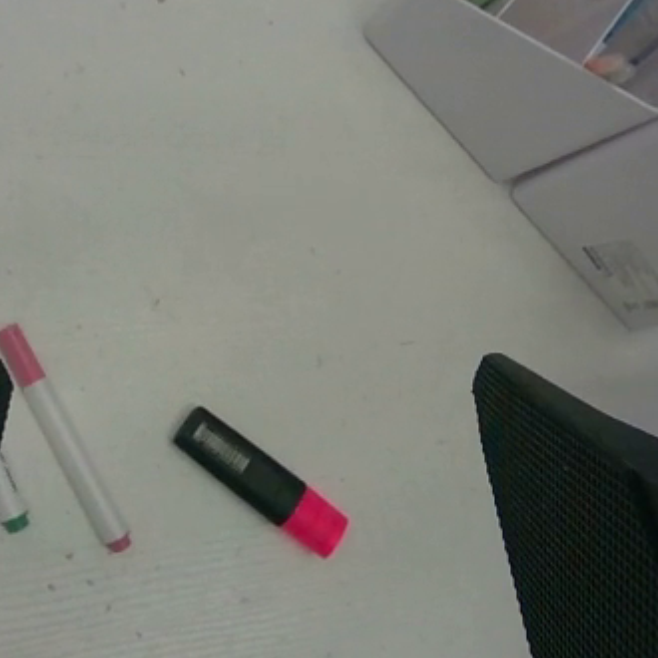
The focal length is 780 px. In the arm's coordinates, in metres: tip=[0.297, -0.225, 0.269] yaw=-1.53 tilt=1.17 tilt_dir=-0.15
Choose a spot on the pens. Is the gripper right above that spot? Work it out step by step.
Pens: at (58, 435)
Spot straight below the gripper: (37, 472)
Gap right in the picture ≈ 0.008 m
Gap up in the picture ≈ 0.017 m
Picture right, in the arm's axes = (cos(yaw), sin(yaw)) = (cos(-1.53), sin(-1.53)) = (0.041, -0.999)
Picture up, in the arm's axes = (-sin(yaw), cos(yaw)) = (0.999, 0.041)
Move = gap right × picture right + gap up × picture up = 0.008 × (0.041, -0.999) + 0.017 × (0.999, 0.041) = (0.017, -0.007) m
New position = tip + move = (0.297, -0.225) + (0.017, -0.007) = (0.314, -0.232) m
Distance to move = √(0.017² + (-0.007)²) = 0.018 m
Lined up (within 0.02 m)? 0.018 < 0.02, so yes
